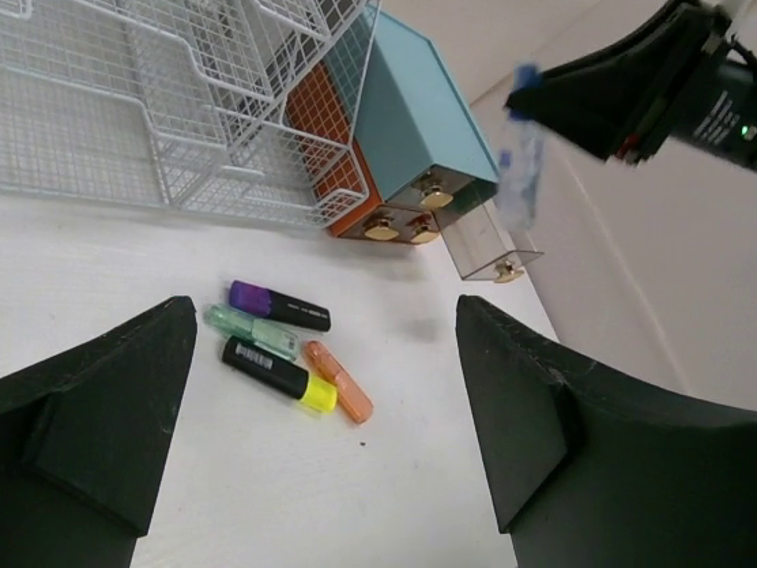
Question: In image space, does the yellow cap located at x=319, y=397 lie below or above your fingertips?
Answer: Below.

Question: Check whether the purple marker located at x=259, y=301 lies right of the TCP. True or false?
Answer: False.

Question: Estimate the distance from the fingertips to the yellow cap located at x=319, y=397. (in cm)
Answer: 31.0 cm.

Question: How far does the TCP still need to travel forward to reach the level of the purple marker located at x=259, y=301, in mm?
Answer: 166 mm.

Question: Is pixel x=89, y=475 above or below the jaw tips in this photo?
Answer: Below.

